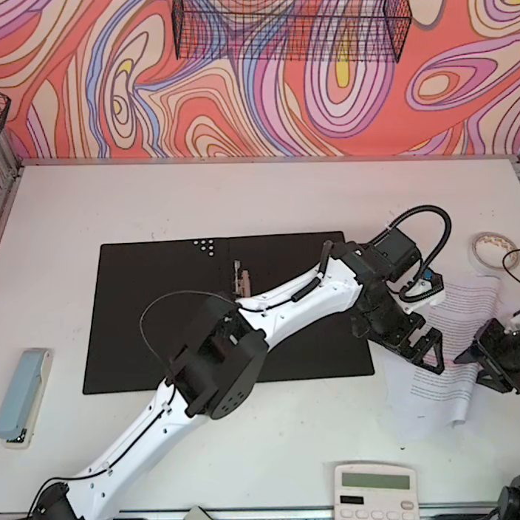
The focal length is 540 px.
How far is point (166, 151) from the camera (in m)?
1.27
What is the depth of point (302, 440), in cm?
85.3
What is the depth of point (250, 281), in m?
1.02
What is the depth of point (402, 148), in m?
1.28
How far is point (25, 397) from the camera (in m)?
0.83
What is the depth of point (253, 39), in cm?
106.6
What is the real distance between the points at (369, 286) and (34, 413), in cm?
56.3
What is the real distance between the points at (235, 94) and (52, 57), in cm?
37.5
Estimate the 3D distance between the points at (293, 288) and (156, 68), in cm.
62.4
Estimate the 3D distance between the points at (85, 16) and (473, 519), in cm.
104.4
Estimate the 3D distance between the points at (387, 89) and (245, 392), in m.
0.76
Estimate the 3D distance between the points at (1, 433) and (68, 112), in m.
0.66
